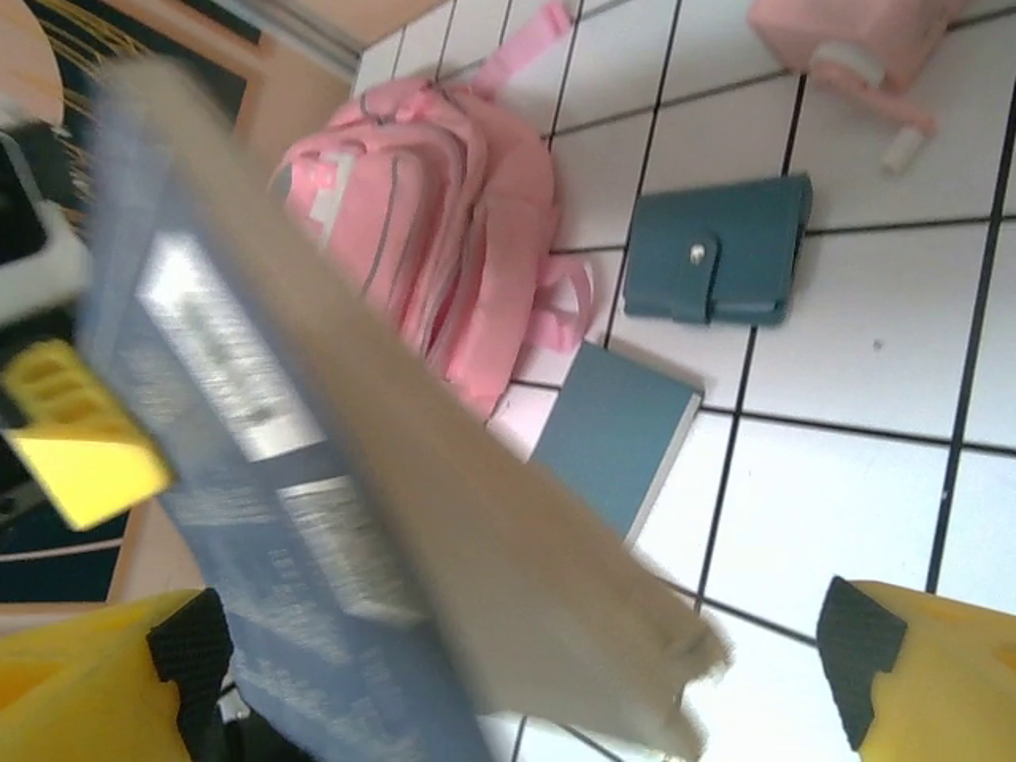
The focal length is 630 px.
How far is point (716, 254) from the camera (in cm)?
34.4
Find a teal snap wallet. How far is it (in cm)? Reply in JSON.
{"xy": [723, 254], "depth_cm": 34.2}
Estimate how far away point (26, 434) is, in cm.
16.4
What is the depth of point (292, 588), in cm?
12.7
